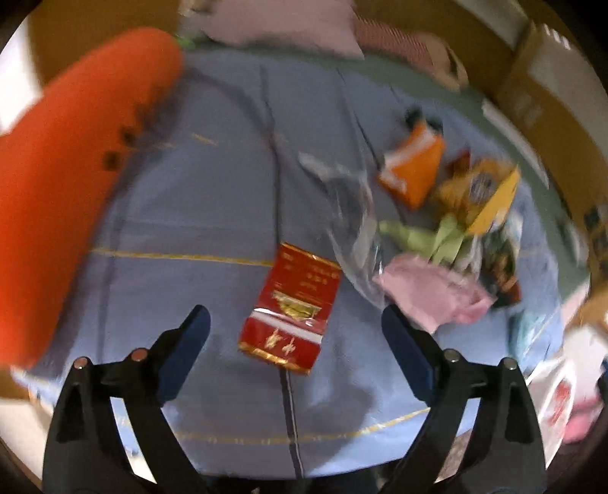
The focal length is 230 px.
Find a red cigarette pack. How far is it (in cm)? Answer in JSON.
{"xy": [292, 308], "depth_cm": 17.1}
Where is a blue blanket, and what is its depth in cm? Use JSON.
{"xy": [197, 213], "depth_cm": 21.5}
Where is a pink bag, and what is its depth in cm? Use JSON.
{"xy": [429, 293], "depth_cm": 17.7}
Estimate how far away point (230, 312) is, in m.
0.18
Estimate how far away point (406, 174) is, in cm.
26.7
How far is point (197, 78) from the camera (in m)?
0.34
